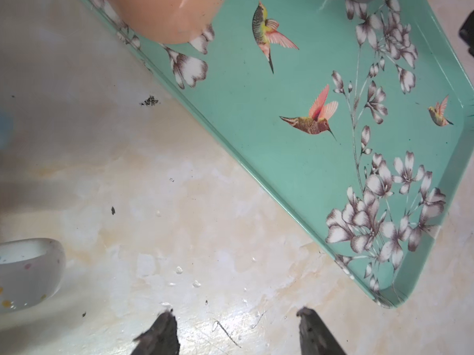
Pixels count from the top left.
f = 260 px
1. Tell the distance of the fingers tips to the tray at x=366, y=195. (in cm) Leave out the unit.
24.7
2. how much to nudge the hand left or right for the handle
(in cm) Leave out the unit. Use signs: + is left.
8.4
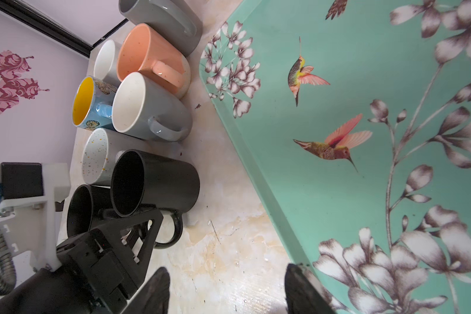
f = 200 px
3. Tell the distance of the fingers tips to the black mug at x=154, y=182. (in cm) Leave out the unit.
17.1
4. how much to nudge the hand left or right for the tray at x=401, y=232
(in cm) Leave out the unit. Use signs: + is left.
-15.1
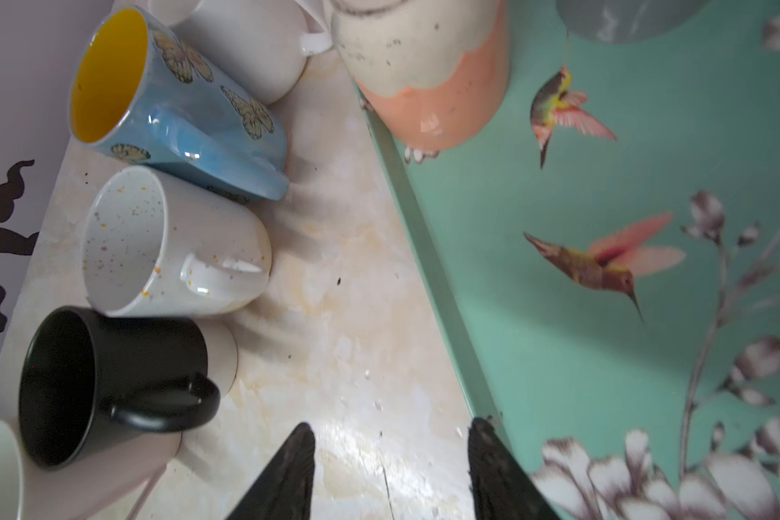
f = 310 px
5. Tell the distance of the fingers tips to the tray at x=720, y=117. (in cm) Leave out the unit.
21.3
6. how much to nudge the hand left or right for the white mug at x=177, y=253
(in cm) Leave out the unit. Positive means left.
12.0
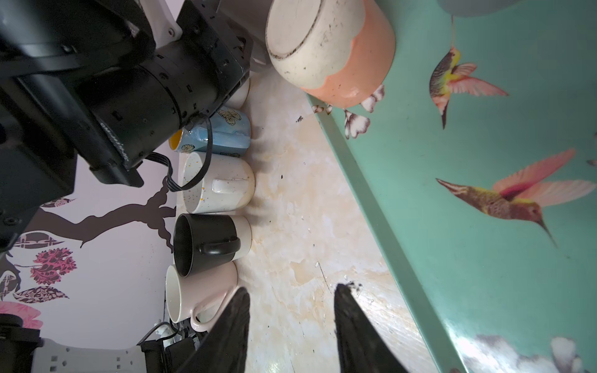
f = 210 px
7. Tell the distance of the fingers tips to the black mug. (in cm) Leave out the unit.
23.9
